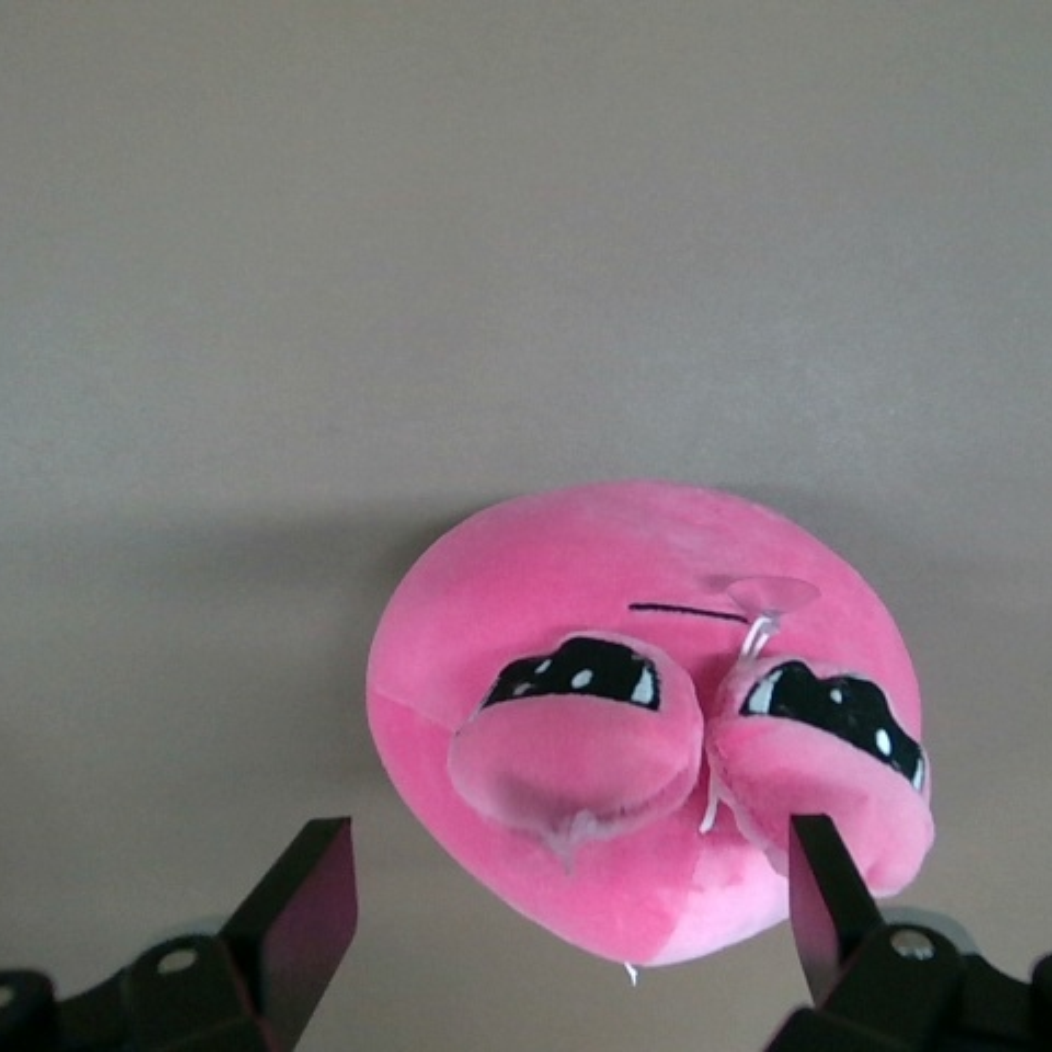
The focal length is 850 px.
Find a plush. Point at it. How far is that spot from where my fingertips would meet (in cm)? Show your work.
Where the fingertips would meet: at (571, 838), depth: about 16.4 cm
Plush: at (630, 673), depth: about 19.6 cm
Ahead = object depth - fingertip depth = 19.6 - 16.4 = 3.2 cm
Right of the fingertips: about 1.1 cm
Down from the fingertips: about -2.6 cm
Straight-line distance = sqrt(ahead^2 + right^2 + down^2) = sqrt(3.2^2 + 1.1^2 + (-2.6)^2) = 4.3 cm
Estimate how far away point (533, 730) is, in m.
0.184
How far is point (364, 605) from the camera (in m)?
0.360
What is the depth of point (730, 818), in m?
0.214
